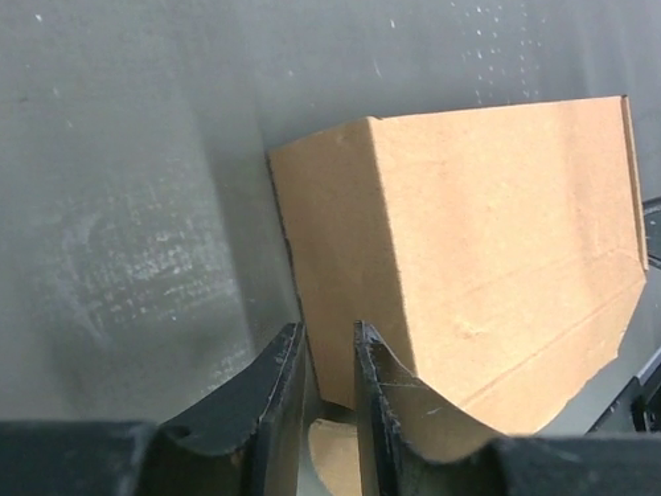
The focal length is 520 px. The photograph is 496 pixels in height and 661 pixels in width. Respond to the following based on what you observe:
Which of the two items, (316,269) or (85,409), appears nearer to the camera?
(85,409)

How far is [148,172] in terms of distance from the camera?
0.150 metres

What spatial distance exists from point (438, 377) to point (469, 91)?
0.157m

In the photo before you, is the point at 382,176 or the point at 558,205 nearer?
the point at 382,176

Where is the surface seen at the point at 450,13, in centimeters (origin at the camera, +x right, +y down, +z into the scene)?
(5.7, -11.2, 25.1)

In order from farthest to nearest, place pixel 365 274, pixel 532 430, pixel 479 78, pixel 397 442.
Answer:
pixel 479 78
pixel 532 430
pixel 365 274
pixel 397 442

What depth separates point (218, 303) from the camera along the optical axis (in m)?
0.163

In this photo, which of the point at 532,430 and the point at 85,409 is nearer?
the point at 85,409

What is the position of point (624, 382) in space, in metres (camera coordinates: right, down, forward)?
(0.209, 0.096, 0.363)

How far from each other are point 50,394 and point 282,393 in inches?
2.93

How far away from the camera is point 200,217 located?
16.0 centimetres

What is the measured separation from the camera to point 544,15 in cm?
31.3

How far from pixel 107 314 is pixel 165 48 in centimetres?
8.1

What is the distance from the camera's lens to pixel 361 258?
6.17 inches

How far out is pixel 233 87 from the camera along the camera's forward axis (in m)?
0.171

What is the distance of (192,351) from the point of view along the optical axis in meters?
0.156

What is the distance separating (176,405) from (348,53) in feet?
0.474

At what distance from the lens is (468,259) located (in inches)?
6.70

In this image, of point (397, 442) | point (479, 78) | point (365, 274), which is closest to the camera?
point (397, 442)

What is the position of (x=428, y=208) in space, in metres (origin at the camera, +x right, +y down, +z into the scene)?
(0.030, -0.012, 0.158)

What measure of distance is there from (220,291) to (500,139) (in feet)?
0.365

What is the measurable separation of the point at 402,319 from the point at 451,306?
0.021 meters

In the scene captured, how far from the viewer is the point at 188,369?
0.507ft
